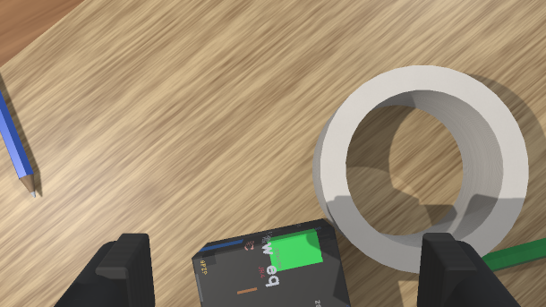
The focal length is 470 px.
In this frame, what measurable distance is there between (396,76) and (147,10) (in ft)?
0.496

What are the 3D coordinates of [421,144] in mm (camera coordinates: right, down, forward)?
(87, -5, 273)

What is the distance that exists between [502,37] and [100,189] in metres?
0.252

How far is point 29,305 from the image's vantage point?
0.268 meters

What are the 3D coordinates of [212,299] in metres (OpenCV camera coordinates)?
(-0.028, 0.067, 0.216)

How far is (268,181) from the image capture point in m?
0.272

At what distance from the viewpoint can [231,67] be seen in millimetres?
275

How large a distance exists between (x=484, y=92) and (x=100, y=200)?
0.215m

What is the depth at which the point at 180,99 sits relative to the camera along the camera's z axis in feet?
0.900

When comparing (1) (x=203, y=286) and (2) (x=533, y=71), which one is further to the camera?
(2) (x=533, y=71)

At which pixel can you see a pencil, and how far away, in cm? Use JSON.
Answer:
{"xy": [523, 253], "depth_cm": 25.9}

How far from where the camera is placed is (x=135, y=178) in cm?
27.2

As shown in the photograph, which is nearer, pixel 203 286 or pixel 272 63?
pixel 203 286

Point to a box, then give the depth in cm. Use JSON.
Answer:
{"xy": [274, 273], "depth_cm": 21.6}

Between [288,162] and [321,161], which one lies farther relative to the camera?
[288,162]

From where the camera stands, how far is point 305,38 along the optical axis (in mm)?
276

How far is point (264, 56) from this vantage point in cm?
27.6

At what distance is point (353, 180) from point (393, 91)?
0.066m

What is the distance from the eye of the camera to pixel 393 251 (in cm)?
22.2
